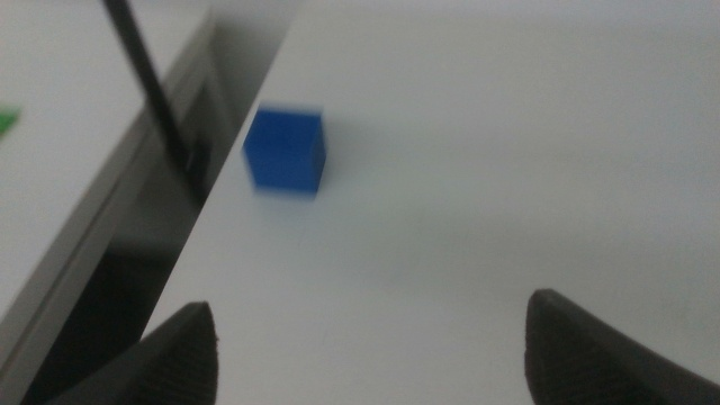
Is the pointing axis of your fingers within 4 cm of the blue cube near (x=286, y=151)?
no
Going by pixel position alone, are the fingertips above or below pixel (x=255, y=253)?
below
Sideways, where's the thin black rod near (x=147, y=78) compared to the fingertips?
left: 0.188 m
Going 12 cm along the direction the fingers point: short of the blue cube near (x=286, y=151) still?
yes
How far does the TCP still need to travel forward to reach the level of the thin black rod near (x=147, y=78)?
around 0.360 m
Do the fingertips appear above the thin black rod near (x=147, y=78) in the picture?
no
